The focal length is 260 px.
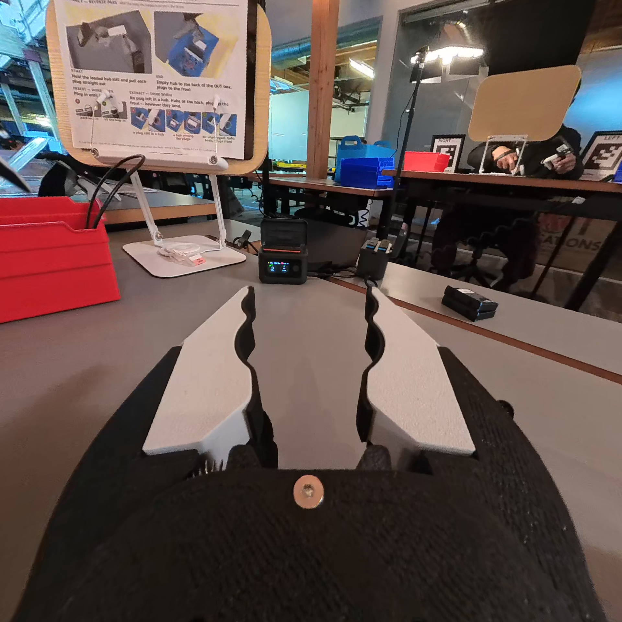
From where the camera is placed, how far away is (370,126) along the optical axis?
139.34 inches

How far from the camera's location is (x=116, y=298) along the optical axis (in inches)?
13.19

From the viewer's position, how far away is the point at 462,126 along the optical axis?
3.005m

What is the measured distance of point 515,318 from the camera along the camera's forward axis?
1.177 feet

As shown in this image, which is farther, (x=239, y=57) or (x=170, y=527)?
(x=239, y=57)

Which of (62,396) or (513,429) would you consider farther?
(62,396)

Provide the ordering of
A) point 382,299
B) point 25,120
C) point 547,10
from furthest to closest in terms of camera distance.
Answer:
point 25,120
point 547,10
point 382,299

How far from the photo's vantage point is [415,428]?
0.214 feet

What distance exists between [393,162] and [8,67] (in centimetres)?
712.0

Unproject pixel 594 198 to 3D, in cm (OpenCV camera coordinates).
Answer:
(116.4, -46.1, 106.9)

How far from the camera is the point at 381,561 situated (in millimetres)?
42

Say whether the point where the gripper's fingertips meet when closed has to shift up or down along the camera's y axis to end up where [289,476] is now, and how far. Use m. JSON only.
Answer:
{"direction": "down", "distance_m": 0.047}

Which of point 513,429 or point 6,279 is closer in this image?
point 513,429

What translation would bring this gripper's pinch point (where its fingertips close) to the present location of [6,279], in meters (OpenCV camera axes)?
(-0.306, -0.018, 0.109)

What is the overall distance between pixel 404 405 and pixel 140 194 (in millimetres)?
582

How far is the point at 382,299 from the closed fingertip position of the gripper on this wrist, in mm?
48

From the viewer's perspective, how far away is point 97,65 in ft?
1.300

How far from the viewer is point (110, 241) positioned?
1.833 ft

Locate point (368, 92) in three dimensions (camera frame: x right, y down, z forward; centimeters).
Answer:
(82.3, -311.1, 371.6)

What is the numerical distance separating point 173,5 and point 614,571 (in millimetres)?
713

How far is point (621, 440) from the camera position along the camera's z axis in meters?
0.198

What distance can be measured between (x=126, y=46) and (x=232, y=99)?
17.2 centimetres

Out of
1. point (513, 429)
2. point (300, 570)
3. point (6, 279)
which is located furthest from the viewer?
point (6, 279)

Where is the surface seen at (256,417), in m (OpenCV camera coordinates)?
(-0.016, 0.031, 0.077)

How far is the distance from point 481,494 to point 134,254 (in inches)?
22.74

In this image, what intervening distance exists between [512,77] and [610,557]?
157.3cm

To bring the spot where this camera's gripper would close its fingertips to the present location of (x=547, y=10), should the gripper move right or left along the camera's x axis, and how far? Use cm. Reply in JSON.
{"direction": "right", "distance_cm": 80.1}
